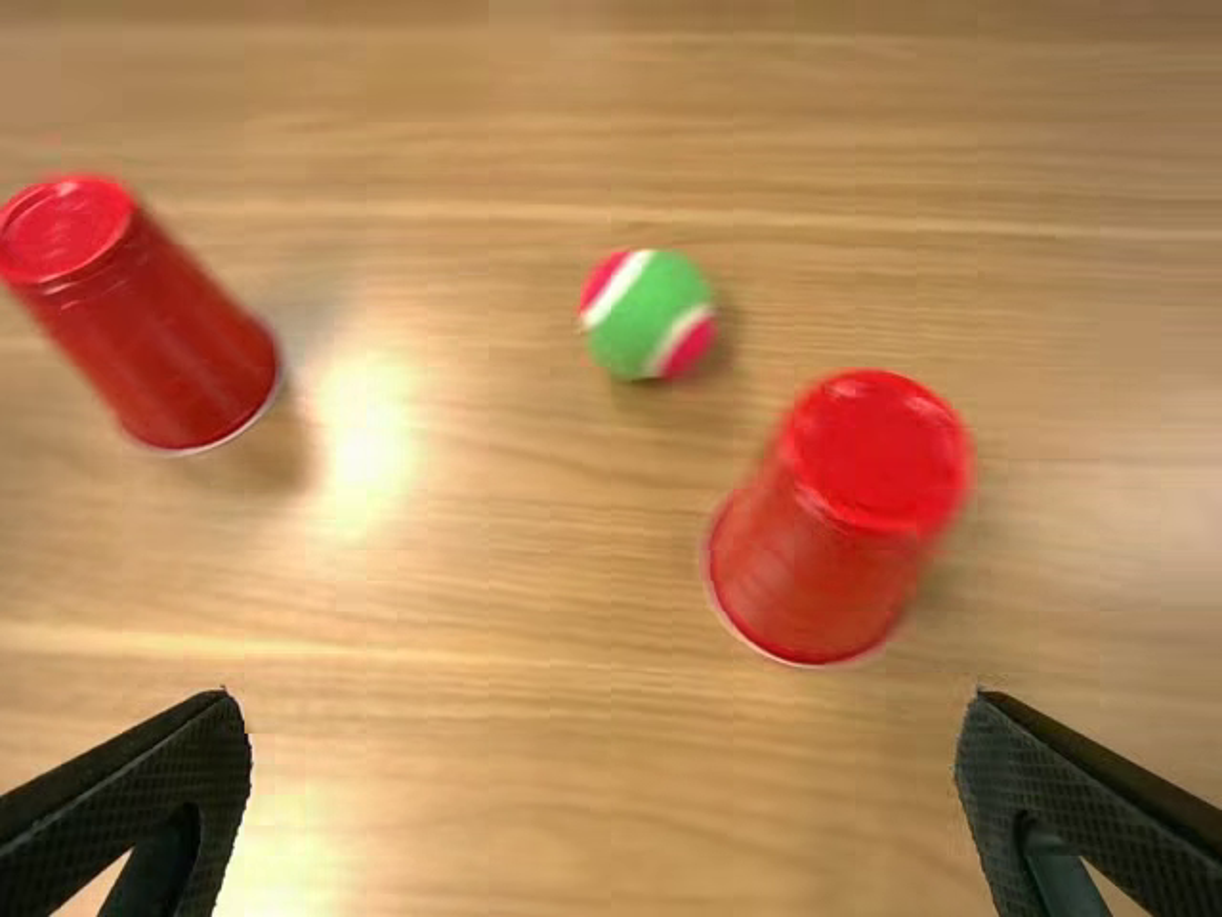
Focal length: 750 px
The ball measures 2.5 inches across.
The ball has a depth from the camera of 13.5 inches.
